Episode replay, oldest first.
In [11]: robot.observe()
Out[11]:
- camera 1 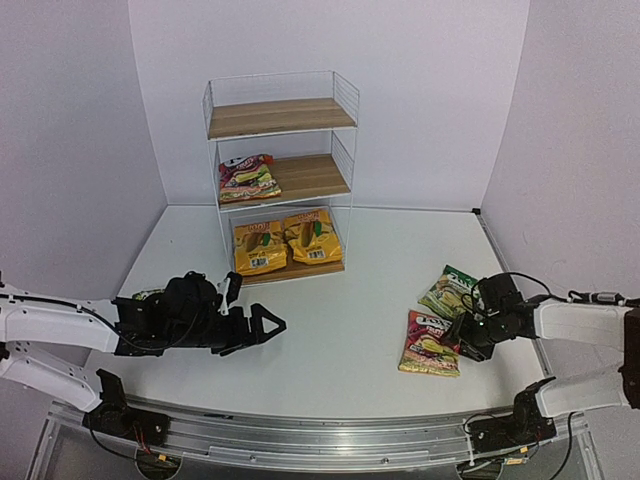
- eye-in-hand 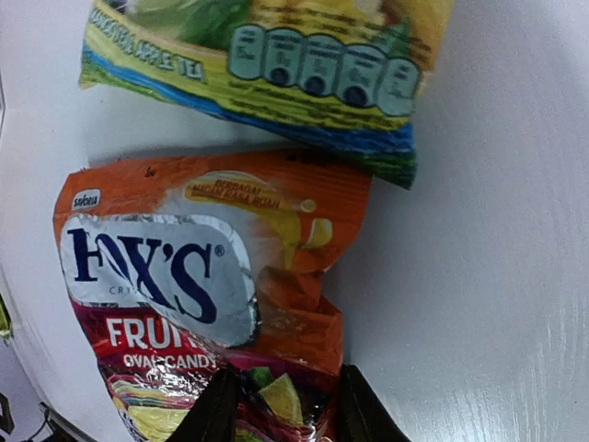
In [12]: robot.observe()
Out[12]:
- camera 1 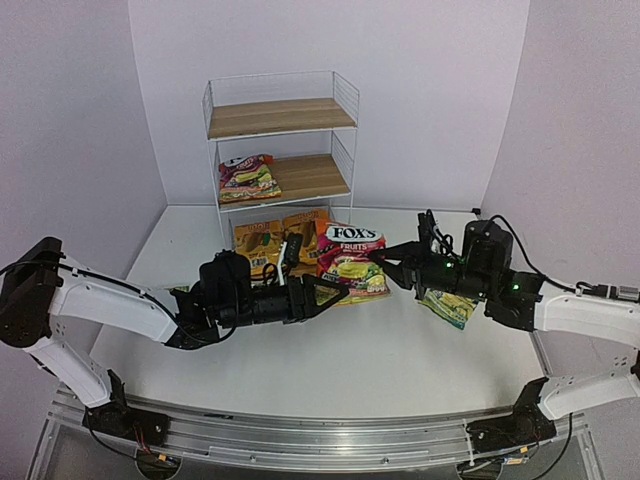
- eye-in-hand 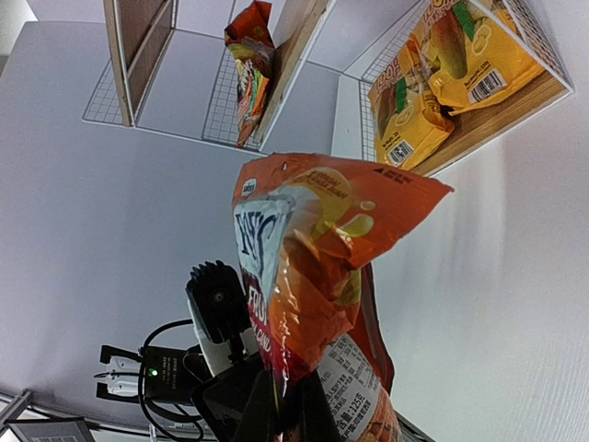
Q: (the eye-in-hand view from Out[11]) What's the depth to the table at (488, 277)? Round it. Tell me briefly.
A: I'd estimate 7 cm.
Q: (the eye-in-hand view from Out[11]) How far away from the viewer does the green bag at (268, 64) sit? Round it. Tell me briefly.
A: Depth: 6 cm.
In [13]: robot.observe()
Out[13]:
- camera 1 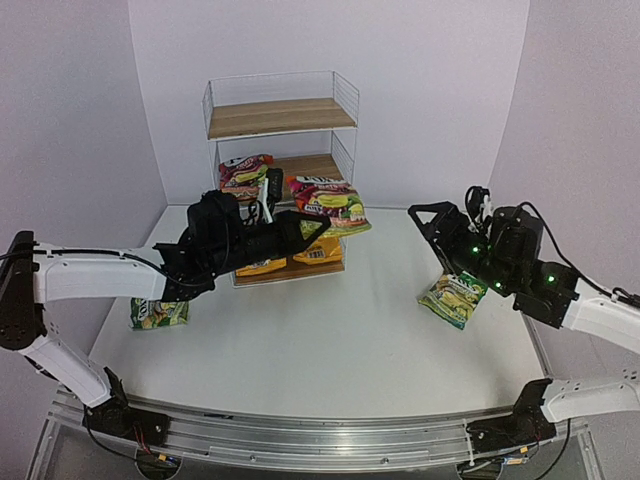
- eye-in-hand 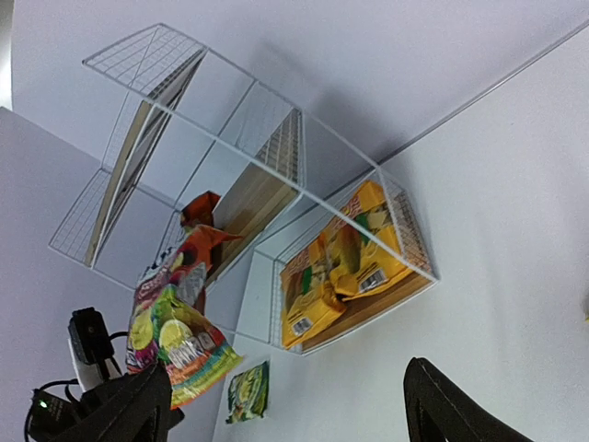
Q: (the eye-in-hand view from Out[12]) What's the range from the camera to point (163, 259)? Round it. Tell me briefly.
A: About 69 cm.
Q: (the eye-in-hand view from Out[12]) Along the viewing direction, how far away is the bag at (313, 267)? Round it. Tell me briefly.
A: It's roughly 8 cm from the lens.
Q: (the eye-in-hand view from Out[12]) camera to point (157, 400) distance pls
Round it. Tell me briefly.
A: Maybe 24 cm.
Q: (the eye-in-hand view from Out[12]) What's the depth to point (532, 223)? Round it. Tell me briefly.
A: Maybe 25 cm.
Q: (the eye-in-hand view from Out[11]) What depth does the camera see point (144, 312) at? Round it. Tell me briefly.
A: Maybe 9 cm.
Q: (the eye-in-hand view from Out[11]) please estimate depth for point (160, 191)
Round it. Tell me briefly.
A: The depth is 8 cm.
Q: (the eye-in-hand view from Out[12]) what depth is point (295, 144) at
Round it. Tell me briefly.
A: 80 cm from the camera.
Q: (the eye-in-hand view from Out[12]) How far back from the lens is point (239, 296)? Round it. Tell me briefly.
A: Estimated at 23 cm.
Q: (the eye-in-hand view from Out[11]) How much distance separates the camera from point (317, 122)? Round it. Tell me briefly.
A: 6 cm from the camera.
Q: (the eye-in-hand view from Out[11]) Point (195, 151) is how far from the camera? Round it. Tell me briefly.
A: I'd say 10 cm.
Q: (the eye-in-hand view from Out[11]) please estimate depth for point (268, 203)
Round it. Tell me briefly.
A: I'd say 7 cm.
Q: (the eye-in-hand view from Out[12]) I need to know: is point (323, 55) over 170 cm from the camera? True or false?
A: False
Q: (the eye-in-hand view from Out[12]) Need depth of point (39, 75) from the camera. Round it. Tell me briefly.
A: Maybe 60 cm.
